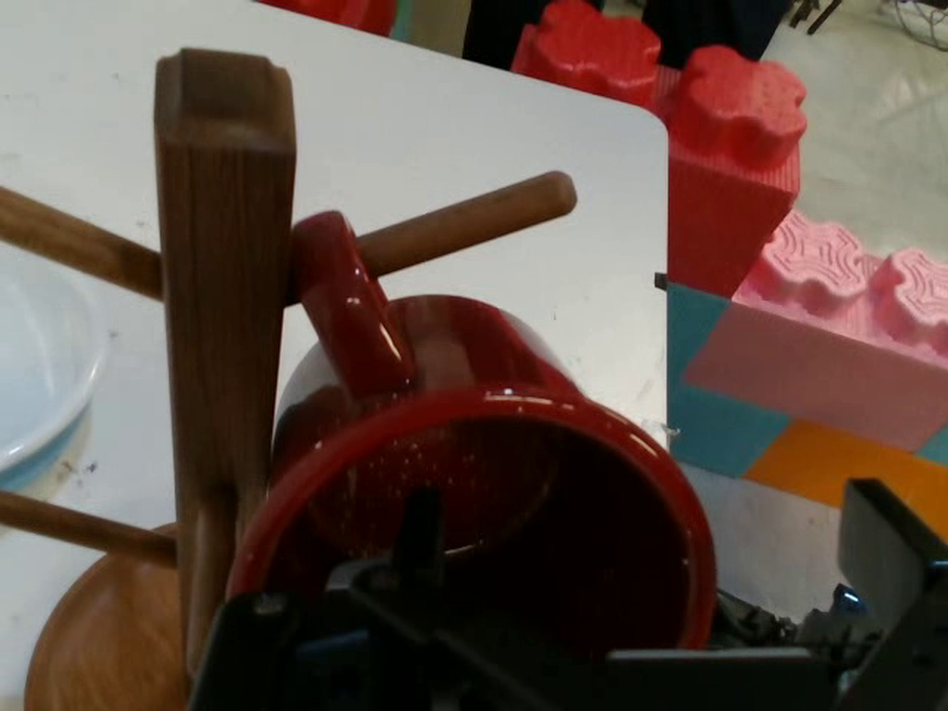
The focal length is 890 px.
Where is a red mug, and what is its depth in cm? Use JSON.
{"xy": [578, 533], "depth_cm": 24.6}
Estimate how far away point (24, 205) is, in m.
0.16
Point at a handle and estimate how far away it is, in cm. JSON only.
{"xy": [344, 302], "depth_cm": 17.3}
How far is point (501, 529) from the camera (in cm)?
27.1
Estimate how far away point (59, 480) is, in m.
0.44
